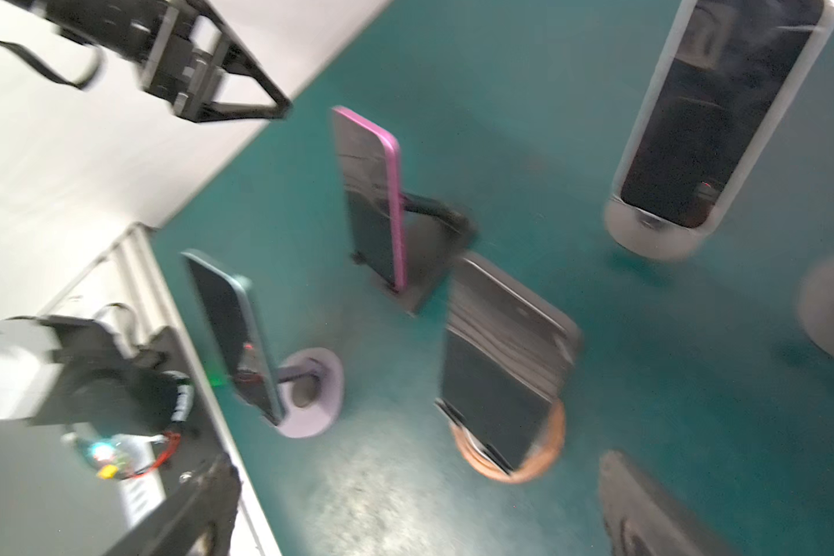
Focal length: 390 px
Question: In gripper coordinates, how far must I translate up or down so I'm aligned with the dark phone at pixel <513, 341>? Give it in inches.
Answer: It's 1.5 in down.

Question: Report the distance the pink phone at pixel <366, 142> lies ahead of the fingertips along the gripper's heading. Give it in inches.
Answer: Approx. 8.9 in.

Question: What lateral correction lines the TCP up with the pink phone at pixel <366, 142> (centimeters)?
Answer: Should be 3.3 cm to the left.

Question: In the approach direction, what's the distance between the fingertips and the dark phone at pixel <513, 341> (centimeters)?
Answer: Approximately 9.2 cm.

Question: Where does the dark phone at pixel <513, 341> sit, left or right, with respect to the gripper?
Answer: I'm going with right.

